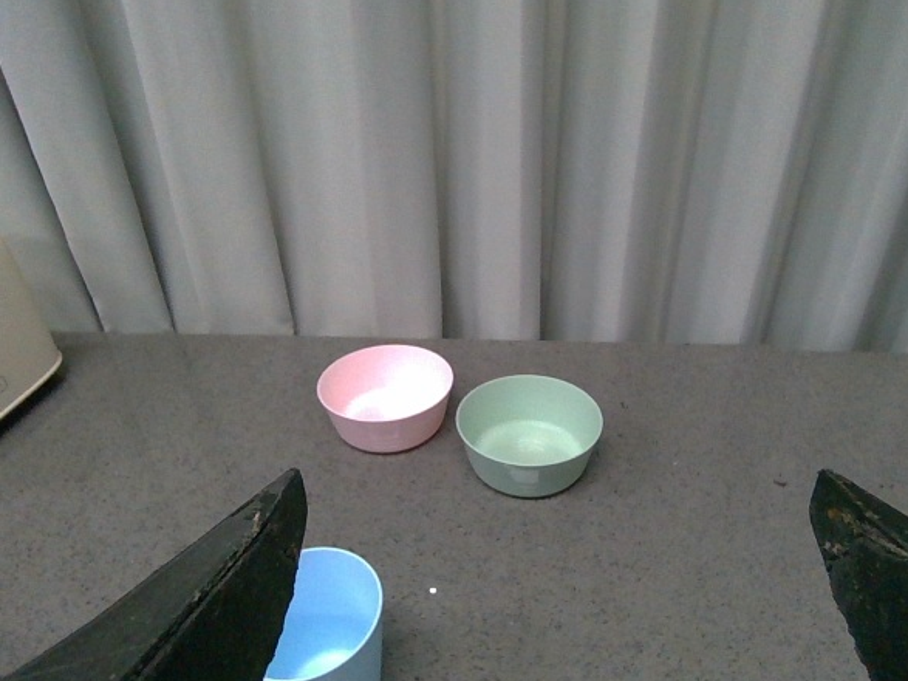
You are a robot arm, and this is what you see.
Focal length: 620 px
Measured left/right from the fingertips, the blue cup sits 109 millimeters to the left.
To aim directly at the blue cup, the end effector must shift, in its own camera frame, down.
For the fingertips to be even with the blue cup, the arm must advance 154 millimeters.
